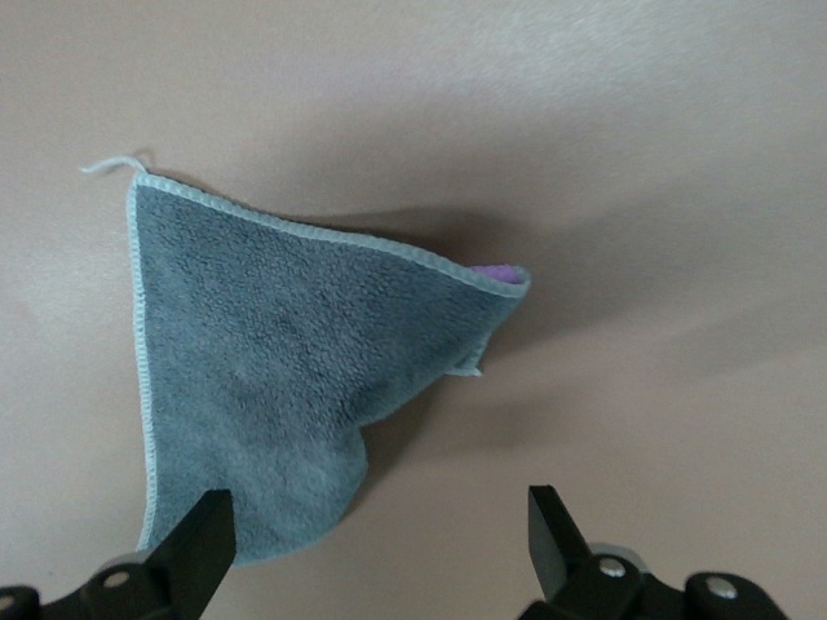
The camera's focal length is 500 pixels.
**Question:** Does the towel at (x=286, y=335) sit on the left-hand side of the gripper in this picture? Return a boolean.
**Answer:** True

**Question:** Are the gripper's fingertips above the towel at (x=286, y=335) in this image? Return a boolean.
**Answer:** False

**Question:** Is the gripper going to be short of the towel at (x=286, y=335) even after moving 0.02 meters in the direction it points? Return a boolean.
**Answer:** True

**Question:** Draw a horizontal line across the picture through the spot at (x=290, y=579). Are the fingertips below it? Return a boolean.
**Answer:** False

